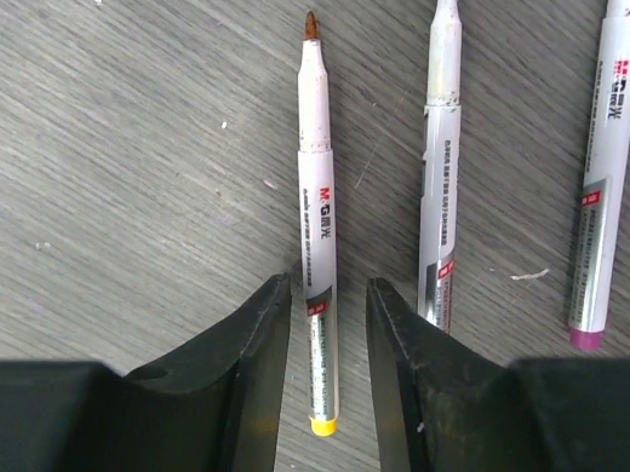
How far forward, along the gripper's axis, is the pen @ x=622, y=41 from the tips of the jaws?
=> 3.4 centimetres more.
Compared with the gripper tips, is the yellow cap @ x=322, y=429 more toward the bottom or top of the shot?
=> The yellow cap @ x=322, y=429 is nearer the bottom of the shot than the gripper tips.
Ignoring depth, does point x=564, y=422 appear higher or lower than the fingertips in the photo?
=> Point x=564, y=422 is lower in the photo.
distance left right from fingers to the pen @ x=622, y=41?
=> Around 7.7 centimetres to the right.
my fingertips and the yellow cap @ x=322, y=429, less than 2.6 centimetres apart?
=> No.
